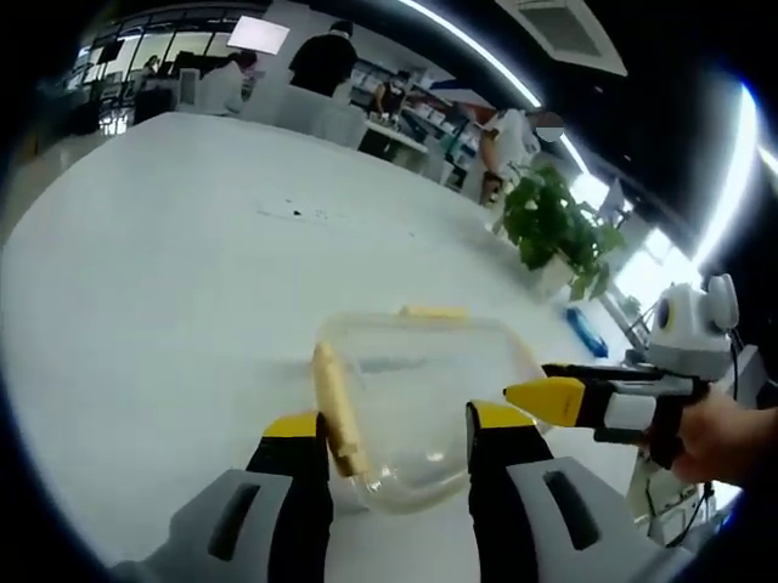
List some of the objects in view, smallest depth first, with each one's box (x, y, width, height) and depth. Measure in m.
1. green potted plant: [503, 166, 121, 135]; 0.513 m
2. blue object: [565, 307, 44, 51]; 0.530 m

